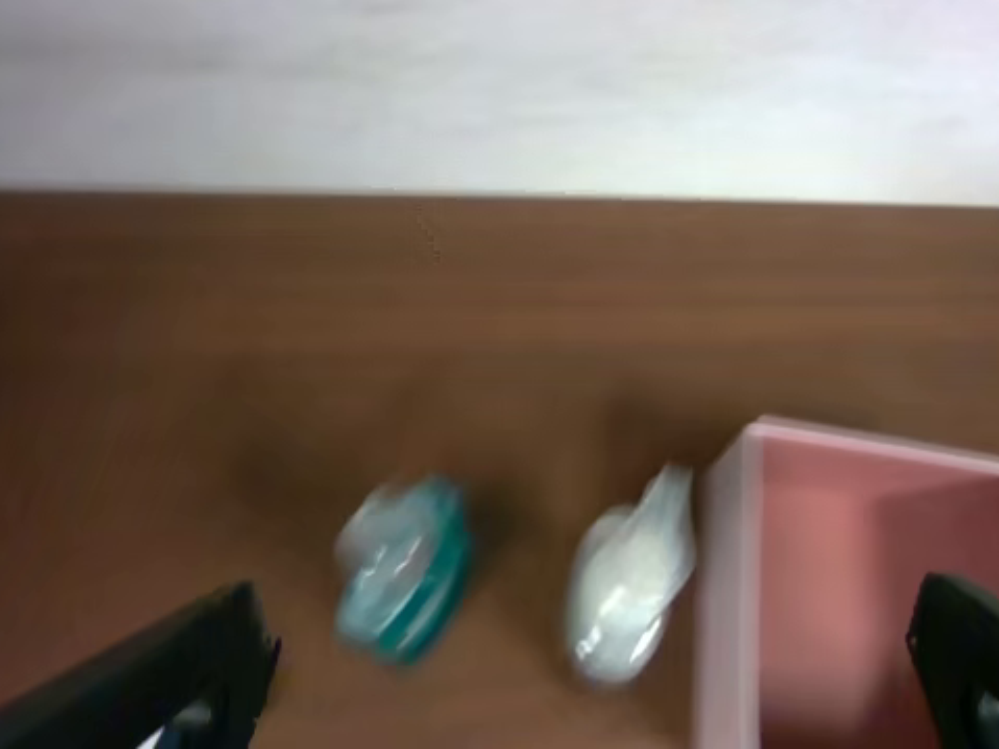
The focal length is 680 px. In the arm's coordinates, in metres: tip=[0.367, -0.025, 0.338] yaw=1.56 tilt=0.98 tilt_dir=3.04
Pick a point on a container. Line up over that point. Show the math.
Container: pixel (849, 510)
Where the gripper would land: (516, 723)
Error right in the image ≈ 0.232 m
Error up in the image ≈ 0.141 m
Image right, in the arm's axes = (cos(yaw), sin(yaw)) = (cos(1.56), sin(1.56)) = (0.011, 1.000)
Image up, in the arm's axes = (-sin(yaw), cos(yaw)) = (-1.000, 0.011)
Move = error right × image right + error up × image up = 0.232 × (0.011, 1.000) + 0.141 × (-1.000, 0.011) = (-0.138, 0.234) m
New position = tip + move = (0.367, -0.025) + (-0.138, 0.234) = (0.229, 0.209) m
Distance to move = √((-0.138)² + 0.234²) = 0.272 m
Lined up before the move (within 0.02 m)? 0.272 ≥ 0.02, so no
